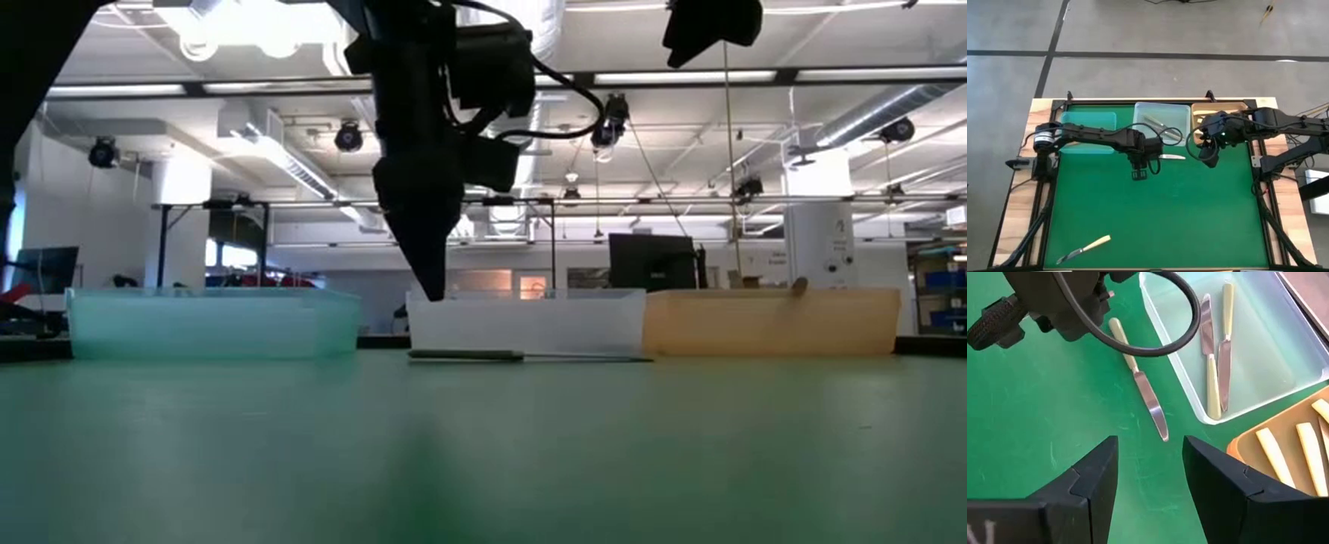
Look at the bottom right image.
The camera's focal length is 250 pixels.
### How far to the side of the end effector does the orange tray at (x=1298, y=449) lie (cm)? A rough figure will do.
23 cm right, approximately.

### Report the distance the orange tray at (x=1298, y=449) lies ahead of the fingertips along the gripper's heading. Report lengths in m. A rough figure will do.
The orange tray at (x=1298, y=449): 0.21 m.

